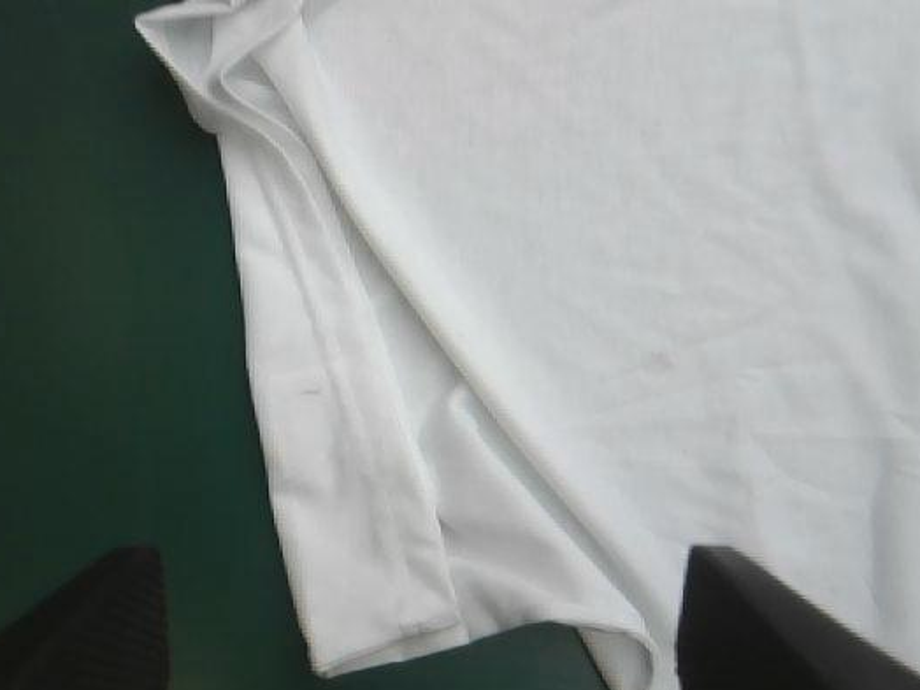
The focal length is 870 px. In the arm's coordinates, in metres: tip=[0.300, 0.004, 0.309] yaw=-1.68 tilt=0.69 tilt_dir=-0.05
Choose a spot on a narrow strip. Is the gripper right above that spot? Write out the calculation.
Narrow strip: at (341, 457)
Where the gripper would land: (456, 649)
Gap right in the picture: about -0.045 m
Gap up in the picture: about 0.078 m
Picture right, in the arm's axes = (cos(yaw), sin(yaw)) = (cos(-1.68), sin(-1.68)) = (-0.109, -0.994)
Picture up, in the arm's axes = (-sin(yaw), cos(yaw)) = (0.994, -0.109)
Move = gap right * picture right + gap up * picture up = -0.045 * (-0.109, -0.994) + 0.078 * (0.994, -0.109) = (0.082, 0.036) m
Target = tip + move = (0.300, 0.004) + (0.082, 0.036) = (0.382, 0.040) m
Length of the move = sqrt(0.082^2 + 0.036^2) = 0.090 m
Lined up (within 0.02 m)? 0.090 >= 0.02, so no
